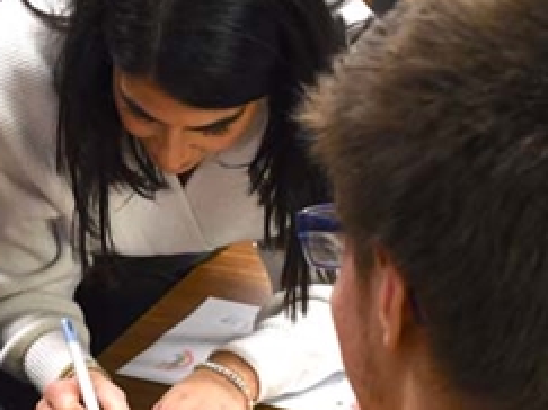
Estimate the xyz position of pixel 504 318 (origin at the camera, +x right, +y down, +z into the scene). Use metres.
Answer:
(0.11, 0.06, 0.80)

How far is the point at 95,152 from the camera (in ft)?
5.49

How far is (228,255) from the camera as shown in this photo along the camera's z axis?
2.02 m

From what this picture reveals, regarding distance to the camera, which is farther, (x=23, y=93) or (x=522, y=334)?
(x=23, y=93)

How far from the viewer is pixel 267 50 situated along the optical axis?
1547mm

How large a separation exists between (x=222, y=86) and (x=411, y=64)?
72cm

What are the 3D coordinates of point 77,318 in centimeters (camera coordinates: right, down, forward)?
(-22, 13, 181)

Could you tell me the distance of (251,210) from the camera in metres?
1.83

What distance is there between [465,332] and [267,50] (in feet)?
2.53

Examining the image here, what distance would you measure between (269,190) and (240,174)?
47mm

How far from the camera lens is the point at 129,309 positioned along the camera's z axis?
80.2 inches

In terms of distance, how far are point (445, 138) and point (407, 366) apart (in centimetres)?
14

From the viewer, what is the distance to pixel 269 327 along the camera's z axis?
67.7 inches

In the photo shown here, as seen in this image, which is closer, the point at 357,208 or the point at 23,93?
the point at 357,208

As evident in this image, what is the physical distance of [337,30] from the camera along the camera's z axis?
161 centimetres

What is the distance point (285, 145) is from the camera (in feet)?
5.62

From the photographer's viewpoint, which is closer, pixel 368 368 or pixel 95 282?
pixel 368 368

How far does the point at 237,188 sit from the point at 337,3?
24 centimetres

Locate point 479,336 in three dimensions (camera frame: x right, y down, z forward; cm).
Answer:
(10, 7, 81)

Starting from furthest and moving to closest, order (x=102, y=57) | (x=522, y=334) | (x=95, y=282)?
(x=95, y=282) > (x=102, y=57) > (x=522, y=334)

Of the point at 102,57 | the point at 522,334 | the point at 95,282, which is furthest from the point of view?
the point at 95,282

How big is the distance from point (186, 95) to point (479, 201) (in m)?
0.78

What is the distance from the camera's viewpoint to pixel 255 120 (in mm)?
1692
